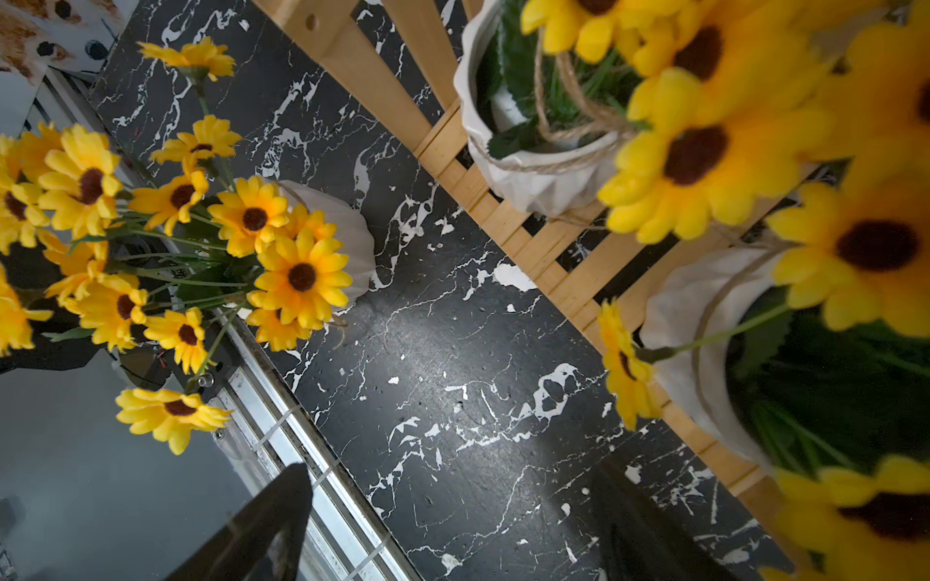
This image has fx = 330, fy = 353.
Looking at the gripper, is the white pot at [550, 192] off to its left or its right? Right, as far as I can tell.
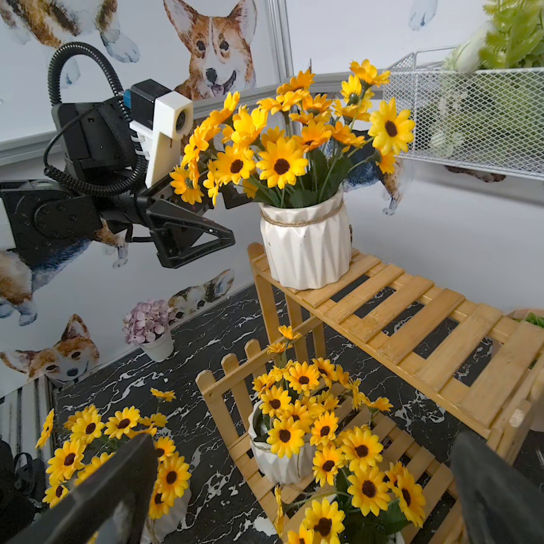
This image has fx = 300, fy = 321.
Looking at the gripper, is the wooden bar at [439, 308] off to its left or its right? Right, as far as I can tell.
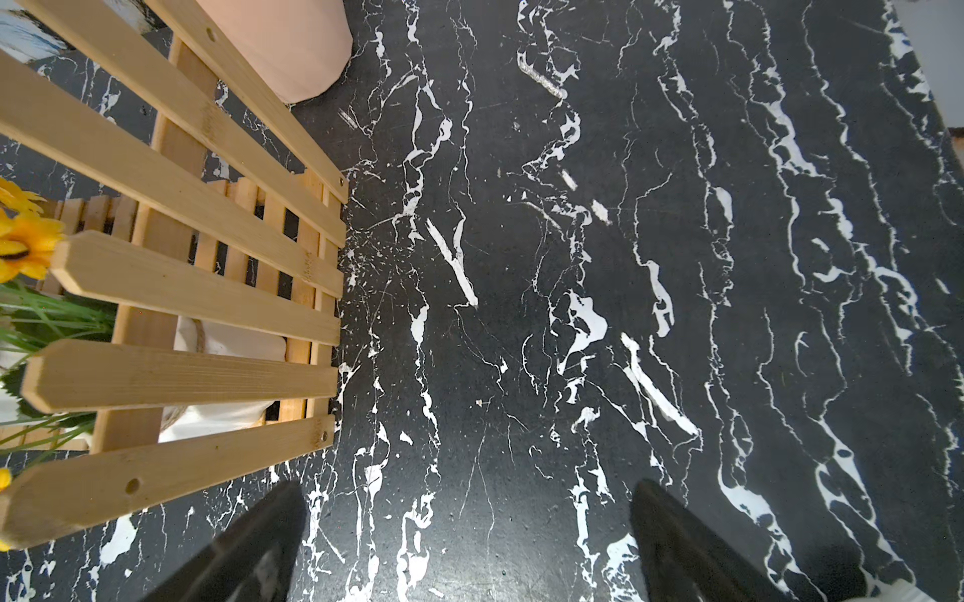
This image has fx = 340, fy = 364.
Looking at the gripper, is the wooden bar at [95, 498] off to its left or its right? Left, as far as I can tell.
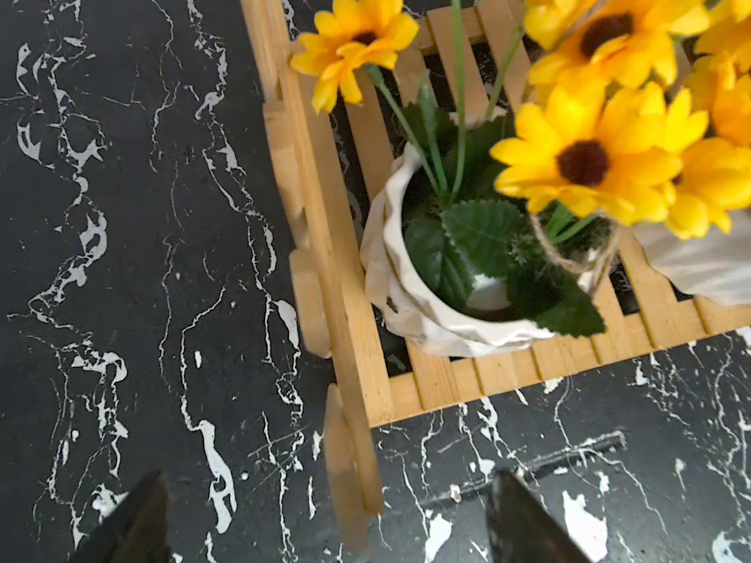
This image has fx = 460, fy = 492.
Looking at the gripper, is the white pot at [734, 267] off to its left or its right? Right, as far as I can tell.
